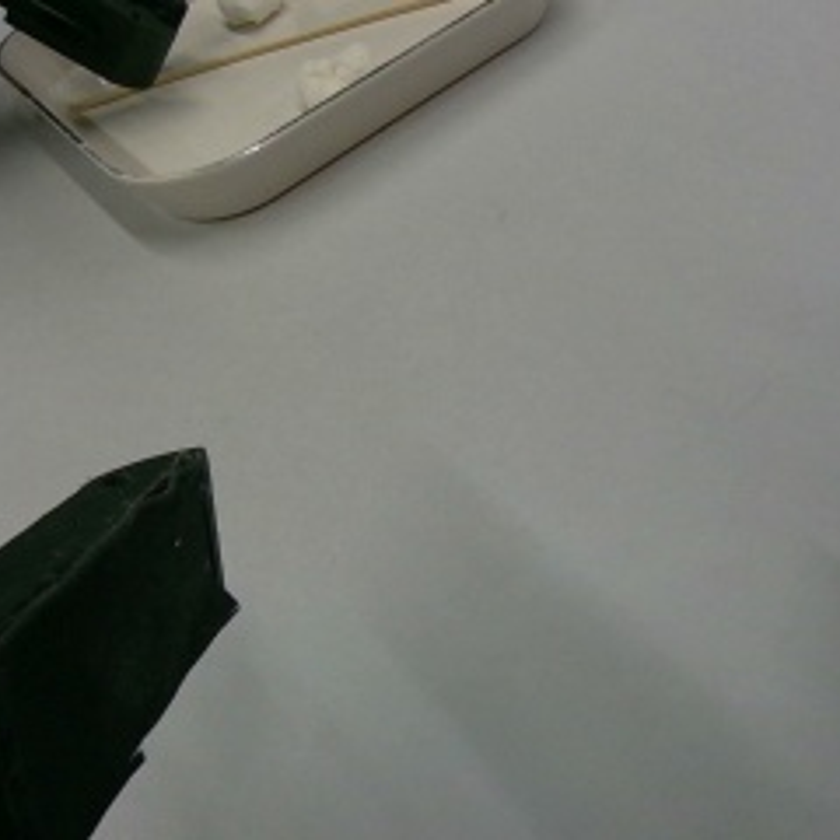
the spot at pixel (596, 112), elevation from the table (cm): 0.0
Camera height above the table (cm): 11.1
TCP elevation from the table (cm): 1.6
